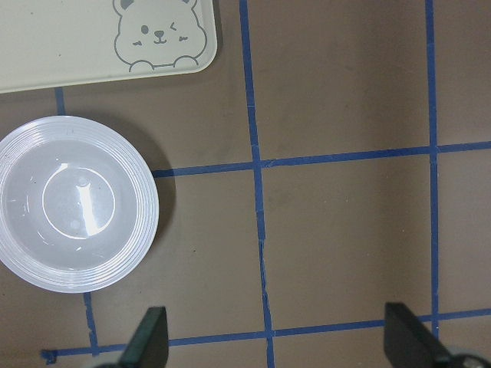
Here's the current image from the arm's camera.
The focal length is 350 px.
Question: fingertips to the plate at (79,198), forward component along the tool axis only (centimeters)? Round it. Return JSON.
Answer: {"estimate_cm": 31}

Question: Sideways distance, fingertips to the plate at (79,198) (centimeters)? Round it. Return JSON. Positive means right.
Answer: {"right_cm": -23}

